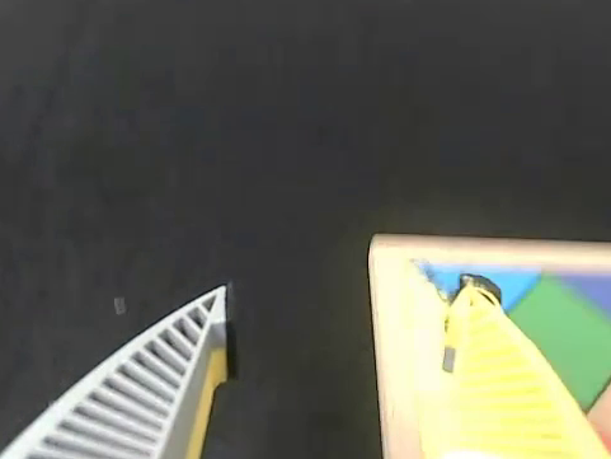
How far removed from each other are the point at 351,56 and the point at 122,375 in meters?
0.212

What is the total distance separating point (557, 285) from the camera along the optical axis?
210 millimetres

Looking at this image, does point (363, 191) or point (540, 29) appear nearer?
point (363, 191)

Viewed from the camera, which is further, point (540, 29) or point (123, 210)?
point (540, 29)

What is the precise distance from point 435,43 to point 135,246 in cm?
17.2

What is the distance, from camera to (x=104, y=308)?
0.194m

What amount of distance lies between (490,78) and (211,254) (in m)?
0.154

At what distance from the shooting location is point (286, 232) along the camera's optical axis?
0.705 feet

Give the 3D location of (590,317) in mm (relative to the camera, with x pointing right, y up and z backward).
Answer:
(95, -29, -204)

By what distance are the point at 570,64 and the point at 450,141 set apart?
0.256 ft

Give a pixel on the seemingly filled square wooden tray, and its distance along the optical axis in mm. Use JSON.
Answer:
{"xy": [391, 335], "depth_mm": 195}

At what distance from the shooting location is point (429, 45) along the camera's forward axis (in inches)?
10.95

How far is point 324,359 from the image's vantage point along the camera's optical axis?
0.624ft

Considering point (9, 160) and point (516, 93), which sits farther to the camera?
point (516, 93)

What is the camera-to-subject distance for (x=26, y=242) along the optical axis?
20.5 centimetres

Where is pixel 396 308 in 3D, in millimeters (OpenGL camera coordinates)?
(31, -27, -201)

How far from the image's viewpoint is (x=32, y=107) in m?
0.243

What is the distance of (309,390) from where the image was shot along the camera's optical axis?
0.606 feet
